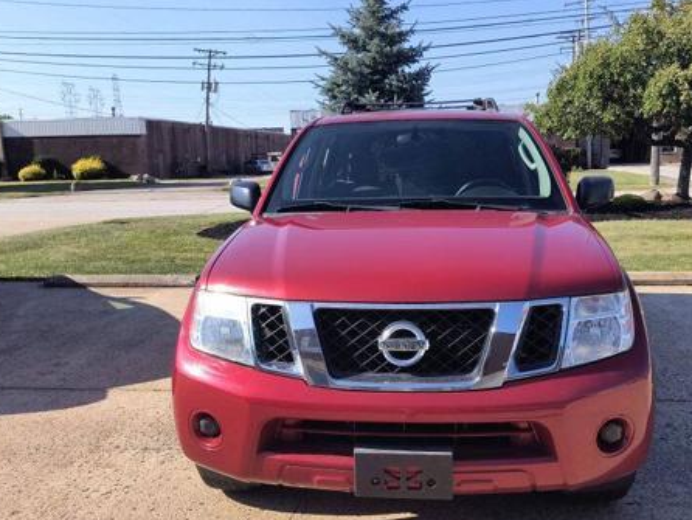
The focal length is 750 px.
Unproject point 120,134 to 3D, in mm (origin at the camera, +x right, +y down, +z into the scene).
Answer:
(-15807, -8777, 54052)

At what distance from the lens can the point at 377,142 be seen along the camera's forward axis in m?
4.43

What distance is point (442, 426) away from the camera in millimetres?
2628

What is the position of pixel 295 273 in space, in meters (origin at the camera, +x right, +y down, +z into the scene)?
(-0.19, 0.05, 2.87)

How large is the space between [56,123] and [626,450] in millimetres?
57124

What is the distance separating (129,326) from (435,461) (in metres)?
4.60

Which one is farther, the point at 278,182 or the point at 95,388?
the point at 95,388

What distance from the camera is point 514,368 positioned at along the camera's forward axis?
2621 mm

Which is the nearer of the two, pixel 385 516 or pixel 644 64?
pixel 385 516

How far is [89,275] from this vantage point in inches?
326

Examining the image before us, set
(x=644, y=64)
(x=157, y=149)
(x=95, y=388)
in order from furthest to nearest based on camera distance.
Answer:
(x=157, y=149), (x=644, y=64), (x=95, y=388)

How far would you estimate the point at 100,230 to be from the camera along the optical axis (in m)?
13.8

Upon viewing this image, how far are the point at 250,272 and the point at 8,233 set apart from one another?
13.6 m

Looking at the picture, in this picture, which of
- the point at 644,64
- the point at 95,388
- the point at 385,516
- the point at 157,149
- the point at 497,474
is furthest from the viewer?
the point at 157,149

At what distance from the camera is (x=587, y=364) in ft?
8.83

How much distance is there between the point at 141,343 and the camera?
6086 millimetres

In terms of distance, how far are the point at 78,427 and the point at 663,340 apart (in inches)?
167

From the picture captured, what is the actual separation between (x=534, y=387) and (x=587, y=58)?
15701mm

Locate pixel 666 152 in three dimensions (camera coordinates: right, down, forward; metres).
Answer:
(25.43, -8.49, 59.45)

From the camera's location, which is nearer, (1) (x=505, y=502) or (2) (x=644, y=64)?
(1) (x=505, y=502)

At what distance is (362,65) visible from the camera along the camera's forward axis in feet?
64.1

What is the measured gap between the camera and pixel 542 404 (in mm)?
2559

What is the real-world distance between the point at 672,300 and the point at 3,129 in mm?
55529
